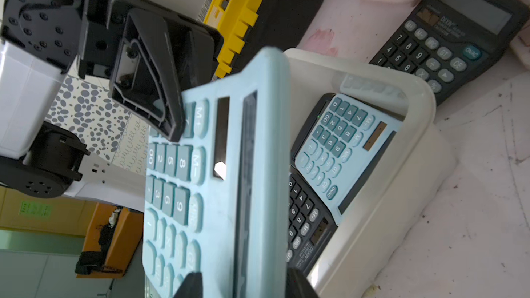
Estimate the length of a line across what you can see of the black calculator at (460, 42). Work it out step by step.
Physical span ≈ 11.5 cm
Opposite edges: (415, 8), (491, 66)
Span in the image = √((491 - 415)² + (66 - 8)²) = 96 px
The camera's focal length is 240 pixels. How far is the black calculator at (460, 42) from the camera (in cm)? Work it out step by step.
Depth = focal length · physical span / span in the image = 240 · 11.5 / 96 = 28.8 cm
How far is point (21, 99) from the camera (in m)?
0.279
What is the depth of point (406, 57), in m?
0.317
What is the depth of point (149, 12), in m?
0.156
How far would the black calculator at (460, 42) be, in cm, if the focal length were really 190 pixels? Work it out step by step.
Depth = focal length · physical span / span in the image = 190 · 11.5 / 96 = 22.8 cm
